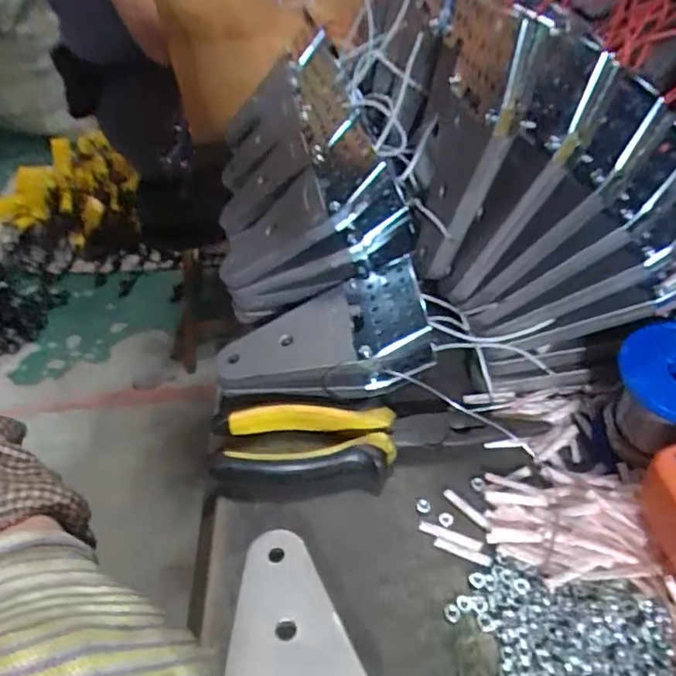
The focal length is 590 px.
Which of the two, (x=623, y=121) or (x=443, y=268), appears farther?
(x=443, y=268)

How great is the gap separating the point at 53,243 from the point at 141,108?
120.7 centimetres

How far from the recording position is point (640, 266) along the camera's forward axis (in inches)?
11.19

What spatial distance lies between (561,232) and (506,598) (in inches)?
6.74

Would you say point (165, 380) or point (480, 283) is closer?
point (480, 283)

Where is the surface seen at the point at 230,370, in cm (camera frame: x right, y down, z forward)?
(-6.5, 2.0, 35.7)

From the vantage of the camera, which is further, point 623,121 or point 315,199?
point 315,199

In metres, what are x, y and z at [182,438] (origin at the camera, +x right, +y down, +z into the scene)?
(-0.351, 0.228, 1.320)

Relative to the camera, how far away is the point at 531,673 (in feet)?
0.81

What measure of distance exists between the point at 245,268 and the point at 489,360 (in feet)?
0.56

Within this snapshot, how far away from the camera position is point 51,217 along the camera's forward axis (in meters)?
2.15

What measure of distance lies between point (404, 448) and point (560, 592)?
10.2 cm

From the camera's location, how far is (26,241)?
2.08 metres

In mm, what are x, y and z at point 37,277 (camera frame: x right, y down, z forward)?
(-1006, -203, 1960)

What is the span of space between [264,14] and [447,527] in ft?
1.28

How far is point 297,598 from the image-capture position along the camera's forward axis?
26.0 centimetres

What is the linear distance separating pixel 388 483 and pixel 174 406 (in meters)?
1.19

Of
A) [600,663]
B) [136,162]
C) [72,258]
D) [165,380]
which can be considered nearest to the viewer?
[600,663]

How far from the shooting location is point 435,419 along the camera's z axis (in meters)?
0.33

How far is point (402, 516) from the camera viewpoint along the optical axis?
304 mm

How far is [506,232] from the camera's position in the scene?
10.80 inches

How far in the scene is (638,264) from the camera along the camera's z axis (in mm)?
284

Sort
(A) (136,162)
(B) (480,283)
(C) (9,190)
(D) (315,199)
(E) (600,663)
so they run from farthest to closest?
(C) (9,190), (A) (136,162), (D) (315,199), (B) (480,283), (E) (600,663)
